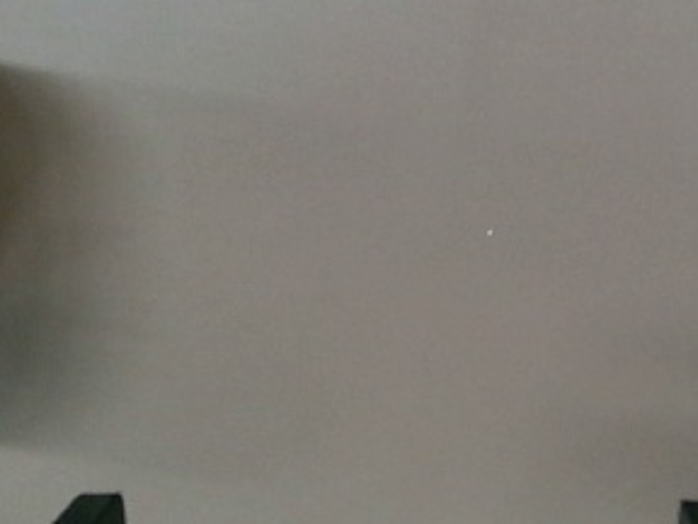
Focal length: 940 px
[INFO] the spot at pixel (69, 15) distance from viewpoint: 61.0 centimeters
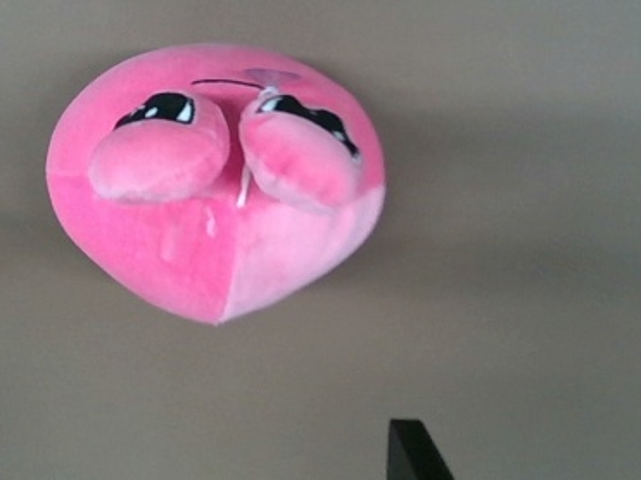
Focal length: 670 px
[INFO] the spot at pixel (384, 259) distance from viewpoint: 47.2 centimeters
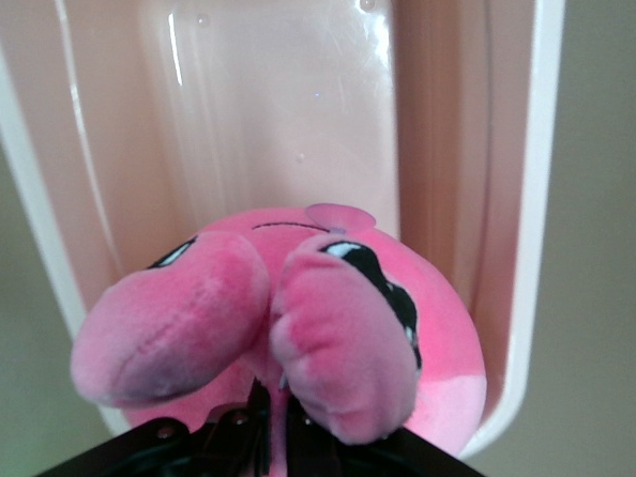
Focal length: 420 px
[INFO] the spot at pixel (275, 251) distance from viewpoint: 14.4 centimeters
